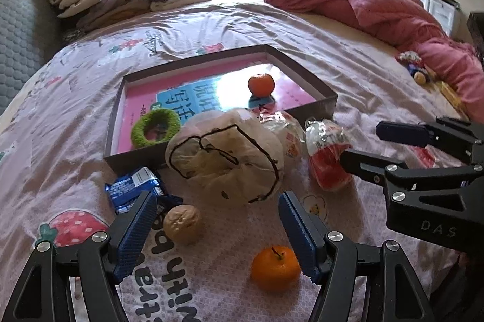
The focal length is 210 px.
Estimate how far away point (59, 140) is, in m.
0.281
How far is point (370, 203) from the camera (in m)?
0.169
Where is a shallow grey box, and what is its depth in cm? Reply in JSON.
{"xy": [324, 100], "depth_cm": 24.2}
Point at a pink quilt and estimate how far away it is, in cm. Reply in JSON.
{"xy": [377, 3], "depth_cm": 45.9}
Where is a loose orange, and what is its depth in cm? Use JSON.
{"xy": [276, 268], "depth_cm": 12.6}
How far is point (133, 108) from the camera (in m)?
0.329
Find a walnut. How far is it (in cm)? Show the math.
Location: (183, 223)
Edges: (162, 224), (203, 224)
Apparent size = 203 - 162 = 41 px
Real size ≈ 3.3 cm
Distance = focal length · real size / apparent size = 210 · 3.3 / 41 = 16.9 cm
